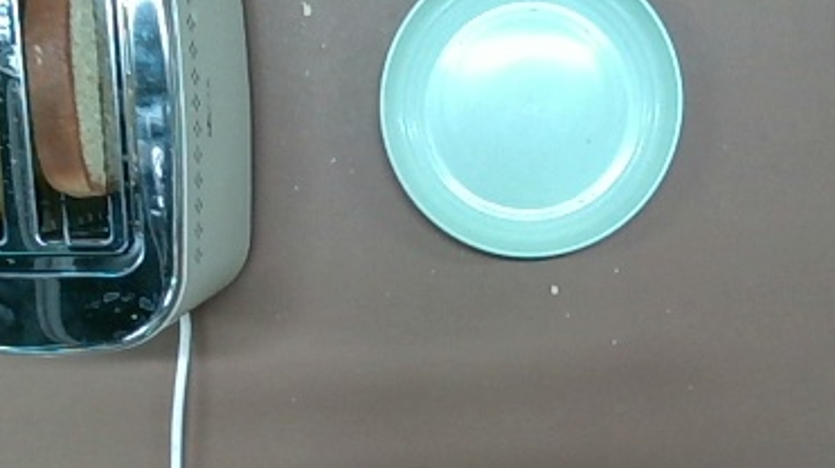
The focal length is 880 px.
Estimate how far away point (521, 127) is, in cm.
58.8
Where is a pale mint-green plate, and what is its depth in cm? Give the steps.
Position in the image: (532, 97)
Endpoints: (381, 103), (680, 103)
Span in the image = 680 - 381 = 299 px
Physical span ≈ 19.7 cm
Distance from the camera = focal length × physical span / span in the image = 880 × 19.7 / 299 = 58.0 cm
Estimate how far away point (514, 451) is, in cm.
63.9
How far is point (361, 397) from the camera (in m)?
0.63
